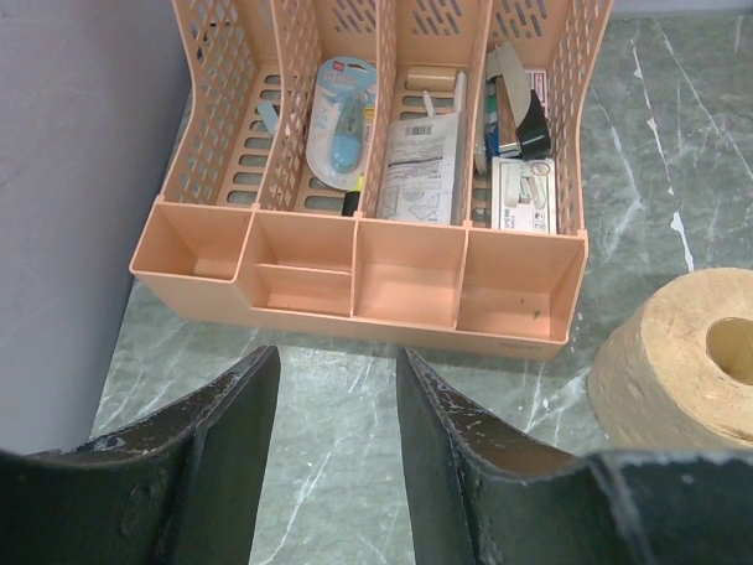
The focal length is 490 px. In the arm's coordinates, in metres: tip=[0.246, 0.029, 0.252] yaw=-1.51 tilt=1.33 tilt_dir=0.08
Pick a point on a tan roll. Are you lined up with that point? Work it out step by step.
Tan roll: at (671, 374)
Going straight down, the gripper lands at: (380, 468)
Gap right in the image ~ 0.171 m
Gap up in the image ~ 0.037 m
Image right, in the arm's axes = (cos(yaw), sin(yaw)) = (cos(-1.51), sin(-1.51)) = (0.061, -0.998)
Image up, in the arm's axes = (-sin(yaw), cos(yaw)) = (0.998, 0.061)
Move = gap right * image right + gap up * image up = 0.171 * (0.061, -0.998) + 0.037 * (0.998, 0.061) = (0.047, -0.168) m
Goal = tip + move = (0.246, 0.029) + (0.047, -0.168) = (0.293, -0.139) m
Length of the move = sqrt(0.047**2 + (-0.168)**2) = 0.174 m
Lined up (within 0.02 m)? 0.174 >= 0.02, so no
